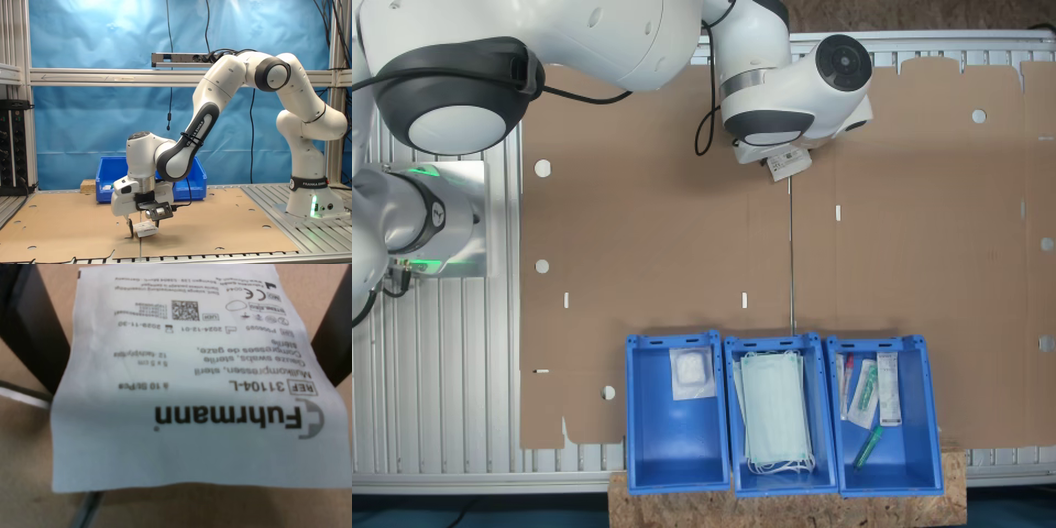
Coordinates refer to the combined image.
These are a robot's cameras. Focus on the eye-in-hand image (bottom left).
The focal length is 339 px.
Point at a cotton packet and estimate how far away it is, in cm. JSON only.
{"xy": [186, 383], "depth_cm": 8.5}
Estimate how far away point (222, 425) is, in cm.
8.2
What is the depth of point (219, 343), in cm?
9.5
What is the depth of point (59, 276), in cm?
15.4
